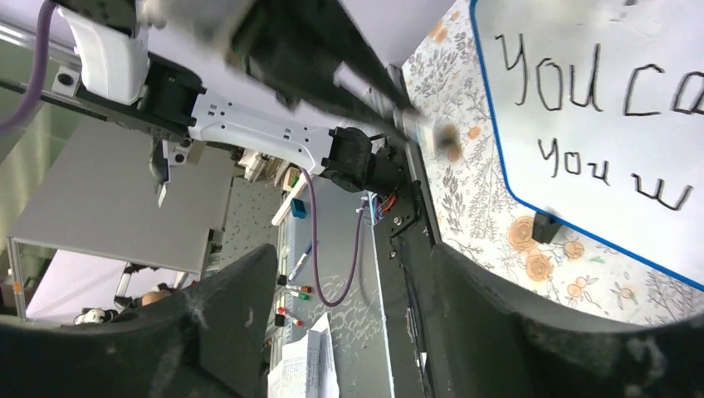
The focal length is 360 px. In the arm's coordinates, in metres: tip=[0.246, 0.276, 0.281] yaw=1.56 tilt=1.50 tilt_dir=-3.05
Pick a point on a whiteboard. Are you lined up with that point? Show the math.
Whiteboard: at (594, 78)
Going straight down, the gripper lands at: (653, 331)
Error right in the picture ≈ 0.074 m (measured in the arm's xy plane; from this camera angle, the point appears left of the landing spot)
Error up in the picture ≈ 0.128 m
Picture right, in the arm's axes = (cos(yaw), sin(yaw)) = (cos(1.56), sin(1.56)) = (0.011, 1.000)
Picture up, in the arm's axes = (-sin(yaw), cos(yaw)) = (-1.000, 0.011)
Move = error right · picture right + error up · picture up = 0.074 · (0.011, 1.000) + 0.128 · (-1.000, 0.011) = (-0.127, 0.075) m
New position = tip + move = (0.246, 0.276) + (-0.127, 0.075) = (0.119, 0.351) m
Distance to move = √((-0.127)² + 0.075²) = 0.147 m
Lined up (within 0.02 m)? 0.147 ≥ 0.02, so no
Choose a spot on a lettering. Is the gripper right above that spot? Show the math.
Lettering: at (656, 196)
Going straight down, the gripper lands at: (653, 331)
Error right in the picture ≈ 0.059 m
Error up in the picture ≈ 0.066 m
Picture right, in the arm's axes = (cos(yaw), sin(yaw)) = (cos(1.56), sin(1.56)) = (0.011, 1.000)
Picture up, in the arm's axes = (-sin(yaw), cos(yaw)) = (-1.000, 0.011)
Move = error right · picture right + error up · picture up = 0.059 · (0.011, 1.000) + 0.066 · (-1.000, 0.011) = (-0.065, 0.060) m
New position = tip + move = (0.246, 0.276) + (-0.065, 0.060) = (0.181, 0.336) m
Distance to move = √((-0.065)² + 0.060²) = 0.088 m
Lined up (within 0.02 m)? 0.088 ≥ 0.02, so no
